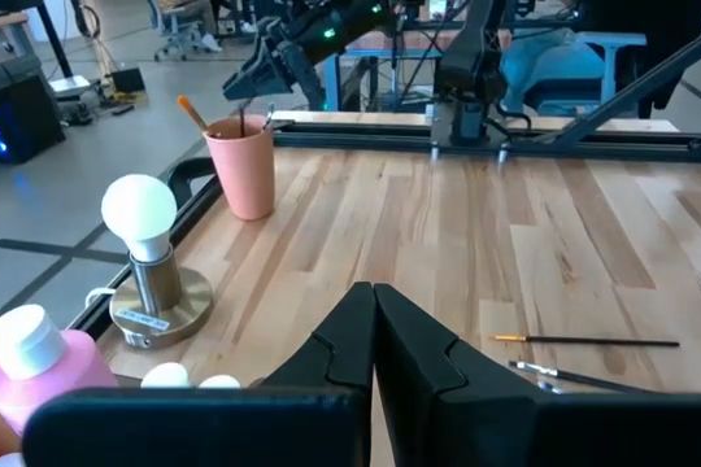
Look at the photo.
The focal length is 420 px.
Would choosing the pink bottle at [49, 361] be an error if the request was for whichever of the pink bottle at [49, 361] and the cup at [243, 155] is further right in the image?
yes
If a box is put right beside the cup at [243, 155] on its right-hand side in the picture, is it horizontally closer to the pink bottle at [49, 361] than the cup at [243, 155] is?
no
With only the camera's flash lighting them and equally reflective surfaces, which should I tell someone will look brighter, the cup at [243, 155] or the pink bottle at [49, 361]?
the pink bottle
